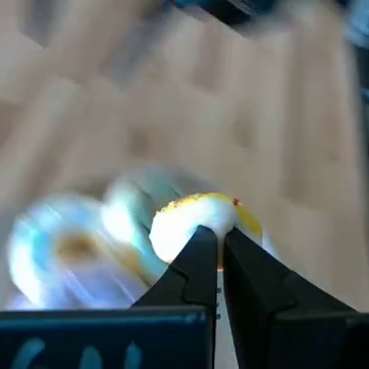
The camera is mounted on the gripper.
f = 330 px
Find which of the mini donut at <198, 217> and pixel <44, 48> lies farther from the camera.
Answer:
pixel <44, 48>
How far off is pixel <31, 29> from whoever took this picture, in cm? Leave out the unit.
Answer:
39.4
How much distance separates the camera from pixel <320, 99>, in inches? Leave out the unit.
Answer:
17.2
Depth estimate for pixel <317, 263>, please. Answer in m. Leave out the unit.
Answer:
0.303
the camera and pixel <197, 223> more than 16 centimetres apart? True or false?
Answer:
false
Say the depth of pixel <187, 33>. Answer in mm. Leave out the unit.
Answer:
451
